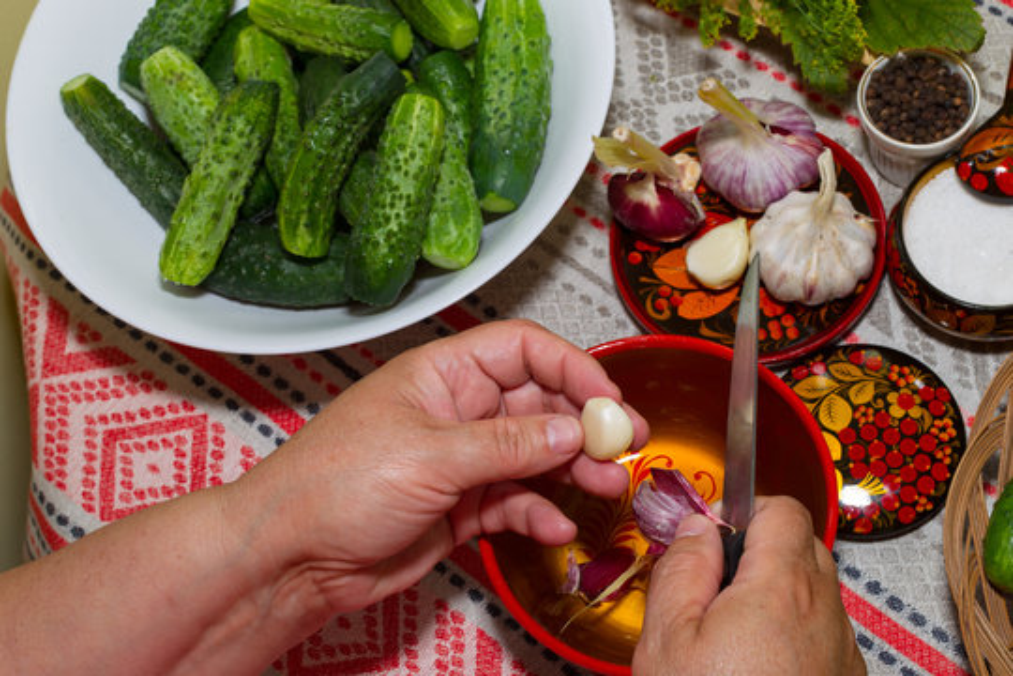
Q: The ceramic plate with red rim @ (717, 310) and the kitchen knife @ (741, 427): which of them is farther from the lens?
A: The ceramic plate with red rim.
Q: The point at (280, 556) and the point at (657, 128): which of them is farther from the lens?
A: The point at (657, 128).
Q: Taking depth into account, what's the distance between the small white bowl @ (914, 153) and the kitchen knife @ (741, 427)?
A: 18.3 cm.
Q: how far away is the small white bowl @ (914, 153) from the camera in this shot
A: 72.2 cm.
